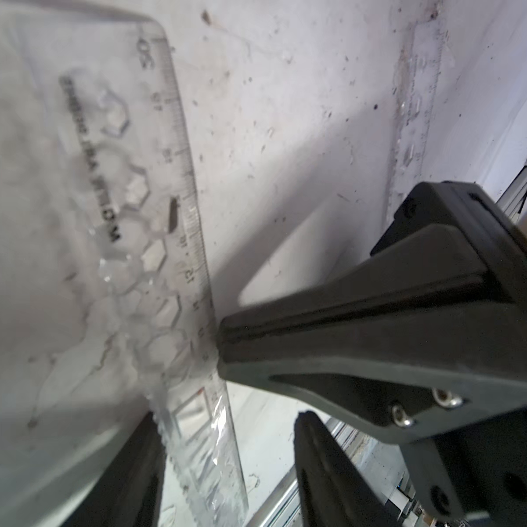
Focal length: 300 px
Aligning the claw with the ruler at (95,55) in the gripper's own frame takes 3 centimetres left and 9 centimetres up.
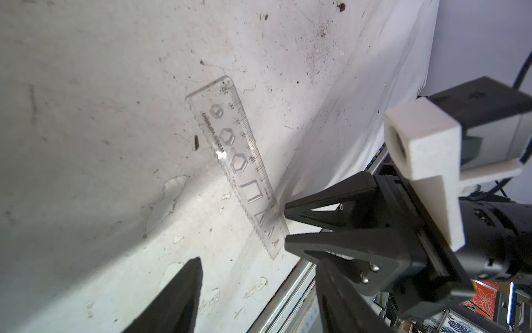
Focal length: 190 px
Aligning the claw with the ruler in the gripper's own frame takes 3 centimetres left and 7 centimetres up.
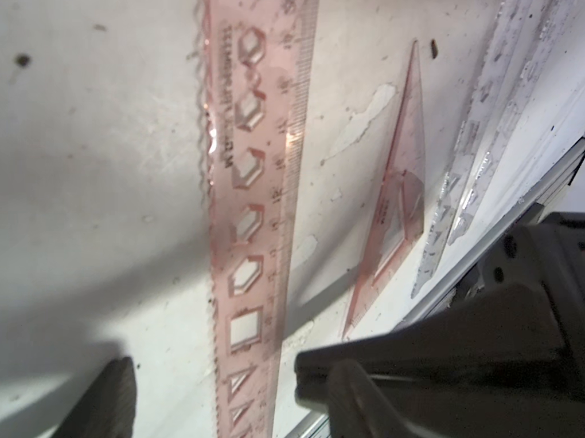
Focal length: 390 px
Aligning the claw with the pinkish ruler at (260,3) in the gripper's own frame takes 0 centimetres right and 8 centimetres up.
